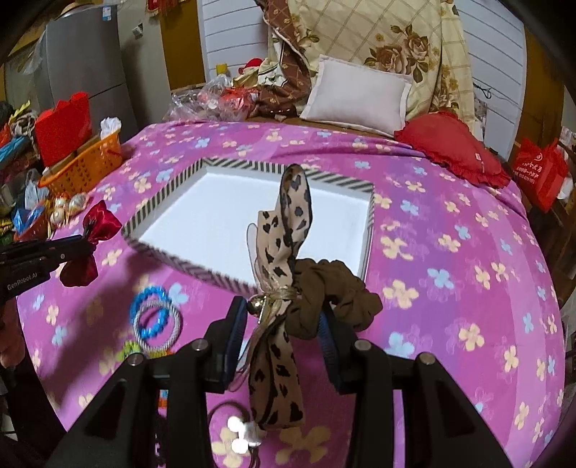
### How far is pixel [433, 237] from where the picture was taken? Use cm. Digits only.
27.8

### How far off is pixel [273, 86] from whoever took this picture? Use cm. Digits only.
73.8

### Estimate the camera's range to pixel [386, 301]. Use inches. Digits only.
8.6

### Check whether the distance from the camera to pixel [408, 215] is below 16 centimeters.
no

